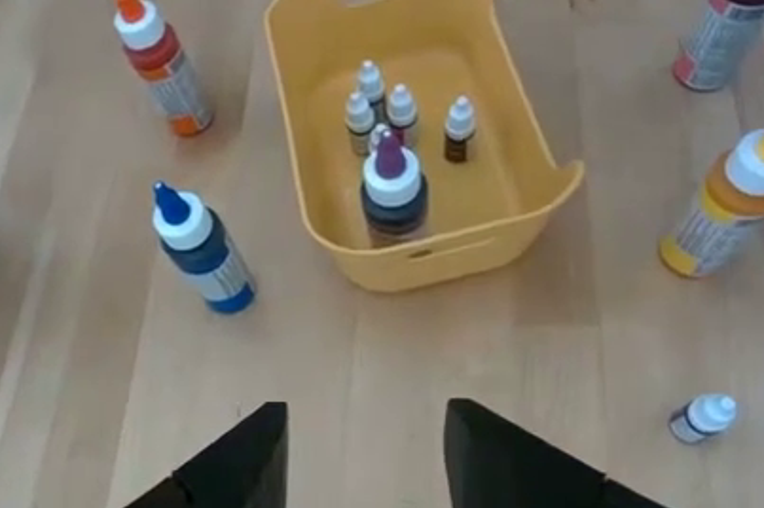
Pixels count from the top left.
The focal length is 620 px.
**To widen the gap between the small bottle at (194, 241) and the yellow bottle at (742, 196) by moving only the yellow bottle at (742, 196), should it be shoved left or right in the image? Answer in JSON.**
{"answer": "right"}

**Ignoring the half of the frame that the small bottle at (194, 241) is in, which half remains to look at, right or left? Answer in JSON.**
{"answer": "right"}

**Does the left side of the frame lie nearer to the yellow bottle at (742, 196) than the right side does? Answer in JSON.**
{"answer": "no"}

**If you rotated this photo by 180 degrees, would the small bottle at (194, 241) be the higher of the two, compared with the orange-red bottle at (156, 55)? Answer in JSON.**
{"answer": "yes"}

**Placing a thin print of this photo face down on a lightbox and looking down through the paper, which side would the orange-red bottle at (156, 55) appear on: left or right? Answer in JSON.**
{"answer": "right"}

